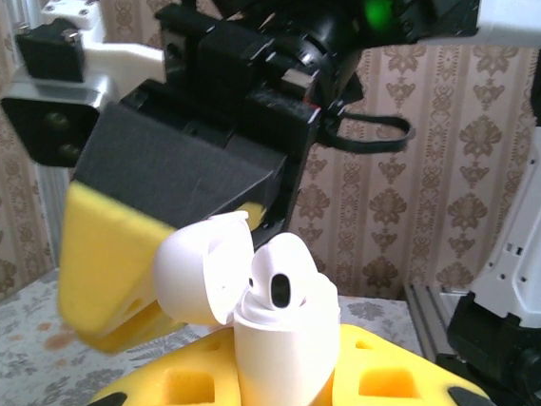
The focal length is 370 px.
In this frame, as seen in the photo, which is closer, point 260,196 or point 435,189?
point 260,196

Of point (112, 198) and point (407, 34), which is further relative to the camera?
point (407, 34)

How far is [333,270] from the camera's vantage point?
2.419 ft

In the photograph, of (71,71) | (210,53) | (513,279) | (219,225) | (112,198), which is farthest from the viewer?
(513,279)

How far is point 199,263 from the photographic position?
6.5 cm

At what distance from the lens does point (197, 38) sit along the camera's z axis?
0.127 metres

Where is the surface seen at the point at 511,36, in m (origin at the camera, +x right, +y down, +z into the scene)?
(0.161, -0.111, 0.244)

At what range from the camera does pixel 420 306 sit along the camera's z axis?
25.30 inches

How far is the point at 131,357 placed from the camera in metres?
0.516

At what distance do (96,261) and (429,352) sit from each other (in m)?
0.552

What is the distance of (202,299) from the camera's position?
6.6 centimetres

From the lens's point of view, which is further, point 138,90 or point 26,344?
point 26,344

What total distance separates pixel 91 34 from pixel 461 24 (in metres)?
0.193

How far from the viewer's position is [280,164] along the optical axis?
4.81 inches

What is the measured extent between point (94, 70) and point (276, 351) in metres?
0.148

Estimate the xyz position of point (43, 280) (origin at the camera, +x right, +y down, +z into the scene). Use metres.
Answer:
(-0.444, 0.151, 0.724)

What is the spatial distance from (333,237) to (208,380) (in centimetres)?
66.5

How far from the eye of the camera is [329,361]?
6.6cm

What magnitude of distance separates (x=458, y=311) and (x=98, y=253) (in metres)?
0.399

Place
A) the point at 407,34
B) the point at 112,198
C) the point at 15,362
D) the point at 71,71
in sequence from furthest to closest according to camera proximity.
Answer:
the point at 15,362 → the point at 407,34 → the point at 71,71 → the point at 112,198

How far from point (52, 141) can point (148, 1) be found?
59.9cm

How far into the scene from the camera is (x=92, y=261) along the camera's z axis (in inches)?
3.86

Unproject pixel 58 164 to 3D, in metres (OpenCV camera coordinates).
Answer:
(-0.101, -0.018, 0.178)
